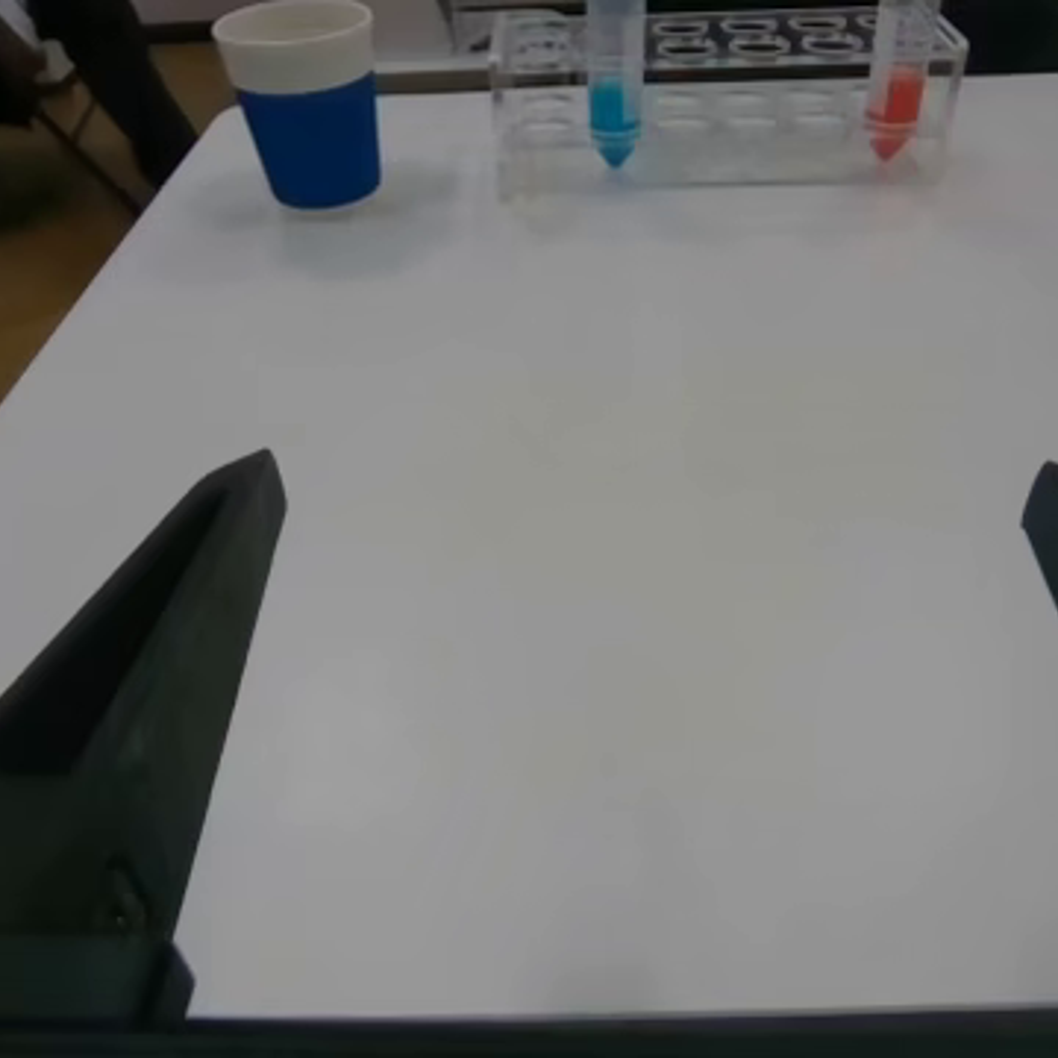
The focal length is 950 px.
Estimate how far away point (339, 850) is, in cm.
24.3
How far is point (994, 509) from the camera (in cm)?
32.6
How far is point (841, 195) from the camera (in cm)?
50.5
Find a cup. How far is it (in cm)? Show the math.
Position in the image: (298, 42)
Edge pixels: (241, 108), (376, 100)
Apparent size = sqrt((376 - 241)^2 + (108 - 100)^2) = 135 px
Physical size ≈ 6.5 cm
Depth = focal length * physical size / apparent size = 950 * 6.5 / 135 = 45.7 cm
